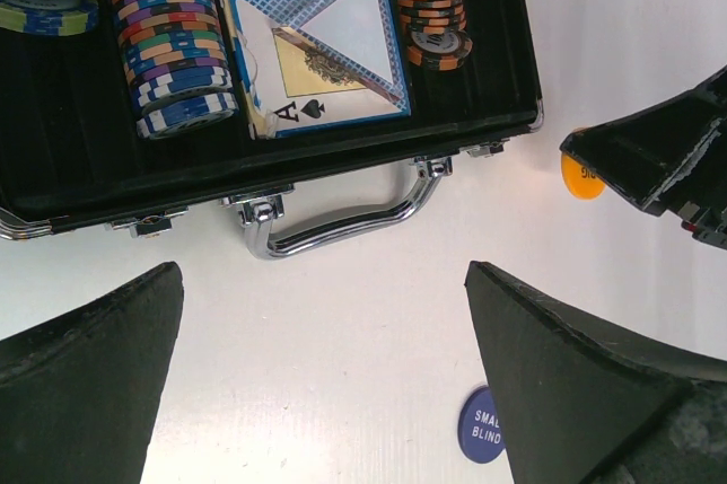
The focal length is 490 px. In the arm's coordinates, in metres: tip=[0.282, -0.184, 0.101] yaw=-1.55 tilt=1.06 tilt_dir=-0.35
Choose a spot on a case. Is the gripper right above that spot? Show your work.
Case: pixel (66, 170)
Going straight down, the gripper lands at: (219, 265)
Gap right in the picture ≈ -0.066 m
Gap up in the picture ≈ 0.038 m
Picture right, in the arm's axes = (cos(yaw), sin(yaw)) = (cos(-1.55), sin(-1.55)) = (0.021, -1.000)
Picture up, in the arm's axes = (-sin(yaw), cos(yaw)) = (1.000, 0.021)
Move = gap right × picture right + gap up × picture up = -0.066 × (0.021, -1.000) + 0.038 × (1.000, 0.021) = (0.037, 0.067) m
Target = tip + move = (0.282, -0.184) + (0.037, 0.067) = (0.319, -0.117) m
Length of the move = √(0.037² + 0.067²) = 0.077 m
Lined up (within 0.02 m)? 0.077 ≥ 0.02, so no
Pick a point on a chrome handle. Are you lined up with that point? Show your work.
Chrome handle: pixel (262, 207)
Going straight down, the gripper lands at: (219, 265)
Gap right in the picture ≈ 0.010 m
Gap up in the picture ≈ 0.026 m
Picture right, in the arm's axes = (cos(yaw), sin(yaw)) = (cos(-1.55), sin(-1.55)) = (0.021, -1.000)
Picture up, in the arm's axes = (-sin(yaw), cos(yaw)) = (1.000, 0.021)
Move = gap right × picture right + gap up × picture up = 0.010 × (0.021, -1.000) + 0.026 × (1.000, 0.021) = (0.026, -0.009) m
Target = tip + move = (0.282, -0.184) + (0.026, -0.009) = (0.308, -0.193) m
Length of the move = √(0.026² + (-0.009)²) = 0.028 m
Lined up (within 0.02 m)? 0.028 ≥ 0.02, so no
